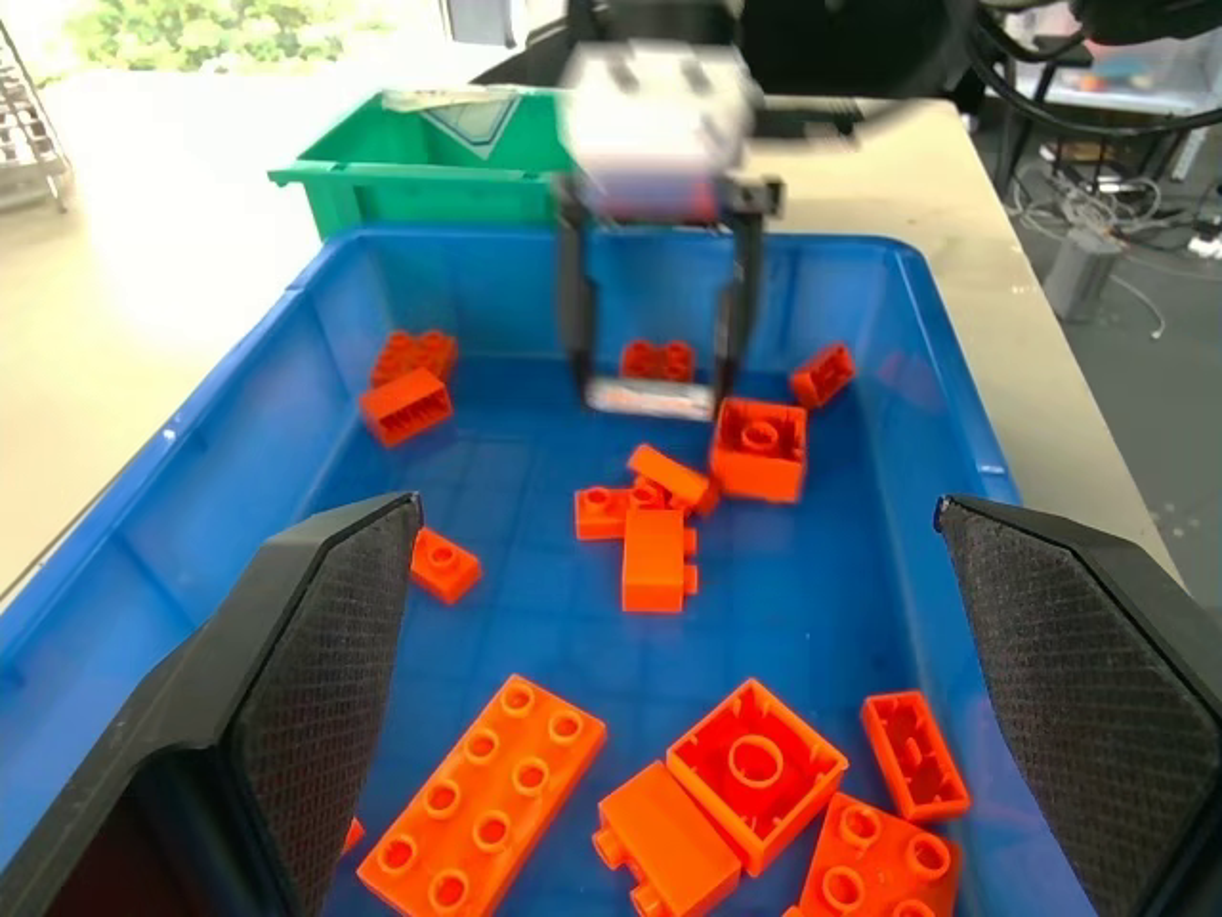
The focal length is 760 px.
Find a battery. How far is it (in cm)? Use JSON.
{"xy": [650, 400], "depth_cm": 28.1}
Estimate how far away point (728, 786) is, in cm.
17.5
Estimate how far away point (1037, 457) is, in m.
0.283
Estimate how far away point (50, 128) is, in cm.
50.4
